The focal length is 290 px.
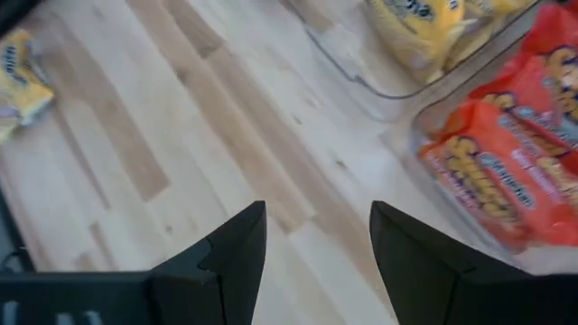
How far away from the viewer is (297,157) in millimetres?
358

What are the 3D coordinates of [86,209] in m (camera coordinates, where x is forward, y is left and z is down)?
(0.401, 0.286, 0.064)

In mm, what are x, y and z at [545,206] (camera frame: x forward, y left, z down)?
(208, -183, 31)

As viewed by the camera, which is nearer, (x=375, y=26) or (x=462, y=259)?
(x=462, y=259)

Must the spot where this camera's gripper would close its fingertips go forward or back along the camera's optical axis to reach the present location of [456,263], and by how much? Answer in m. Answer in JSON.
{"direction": "back", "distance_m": 0.048}

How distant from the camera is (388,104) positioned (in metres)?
0.346

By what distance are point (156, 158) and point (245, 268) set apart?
14.36 inches

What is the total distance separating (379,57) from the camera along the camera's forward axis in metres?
0.358

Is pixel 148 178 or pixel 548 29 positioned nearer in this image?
pixel 548 29

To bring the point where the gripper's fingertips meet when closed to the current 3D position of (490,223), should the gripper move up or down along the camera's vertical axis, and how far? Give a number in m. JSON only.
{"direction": "down", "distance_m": 0.034}

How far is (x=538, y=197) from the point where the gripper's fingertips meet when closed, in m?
0.196

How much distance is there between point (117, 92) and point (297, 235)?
334 mm

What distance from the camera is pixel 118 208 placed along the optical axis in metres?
0.392

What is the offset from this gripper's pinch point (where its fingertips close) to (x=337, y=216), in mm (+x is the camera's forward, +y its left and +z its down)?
(227, -42, 42)

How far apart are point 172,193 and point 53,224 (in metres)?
0.187

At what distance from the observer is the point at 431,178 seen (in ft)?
1.059

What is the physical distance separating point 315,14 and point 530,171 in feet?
1.000

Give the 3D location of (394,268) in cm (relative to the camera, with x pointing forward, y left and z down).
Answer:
(8.5, -3.0, 3.1)

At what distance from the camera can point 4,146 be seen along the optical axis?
0.447 m

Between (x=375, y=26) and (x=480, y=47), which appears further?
(x=375, y=26)

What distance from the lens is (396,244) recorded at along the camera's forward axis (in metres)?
0.082

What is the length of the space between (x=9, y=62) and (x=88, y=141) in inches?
6.16

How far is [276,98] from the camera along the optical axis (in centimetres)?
37.7

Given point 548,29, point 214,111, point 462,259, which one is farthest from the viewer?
point 214,111

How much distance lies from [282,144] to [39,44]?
44.8cm

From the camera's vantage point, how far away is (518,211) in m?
0.219

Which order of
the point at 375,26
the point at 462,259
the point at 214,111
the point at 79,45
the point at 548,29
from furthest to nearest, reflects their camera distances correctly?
the point at 79,45 → the point at 214,111 → the point at 375,26 → the point at 548,29 → the point at 462,259
